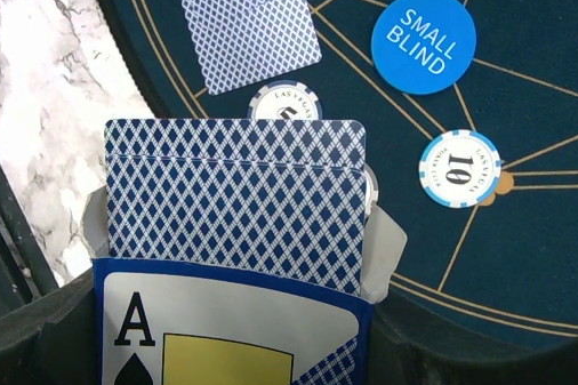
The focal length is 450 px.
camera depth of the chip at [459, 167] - 0.228m.
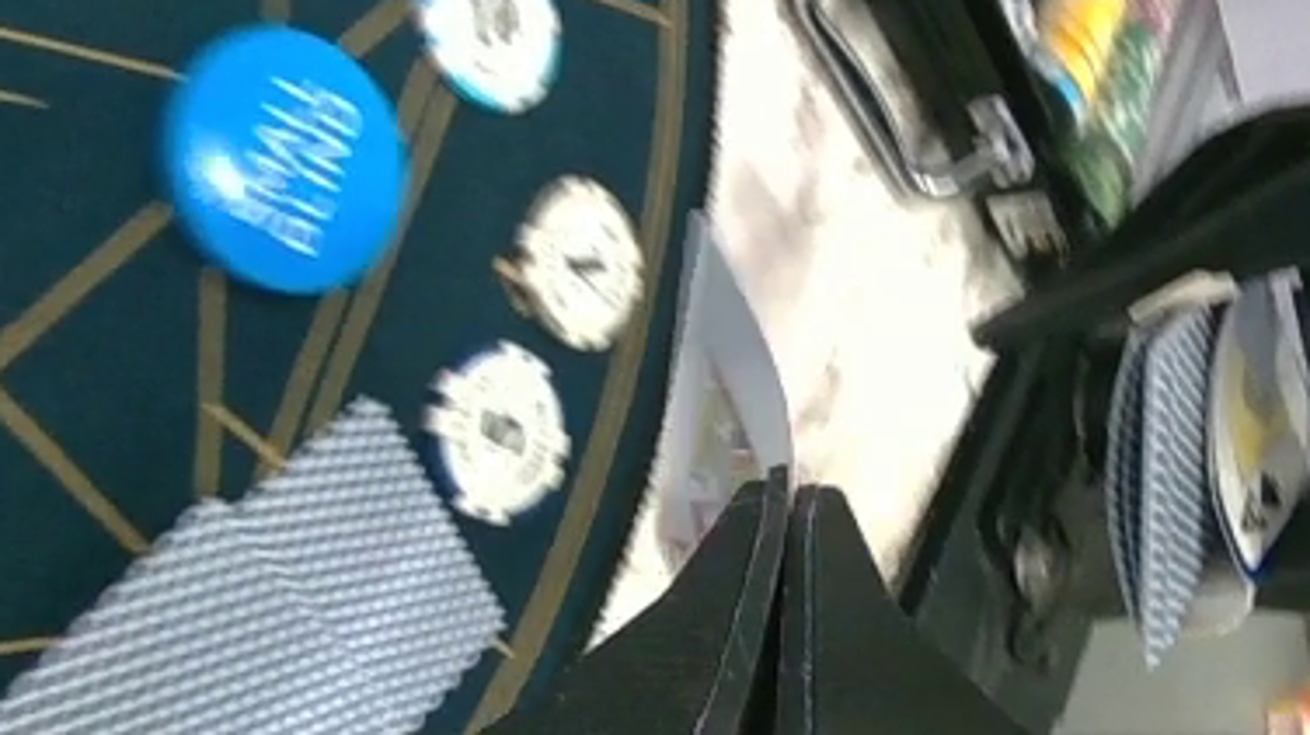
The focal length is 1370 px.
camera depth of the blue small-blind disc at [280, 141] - 0.257m.
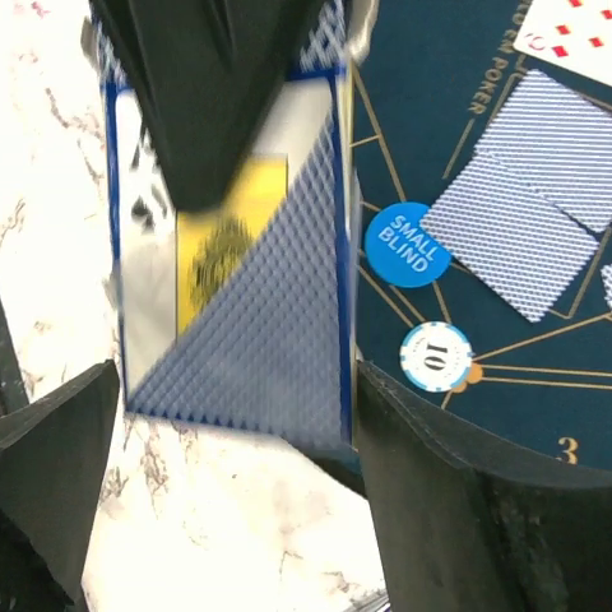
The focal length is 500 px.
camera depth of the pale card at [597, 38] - 0.297m.
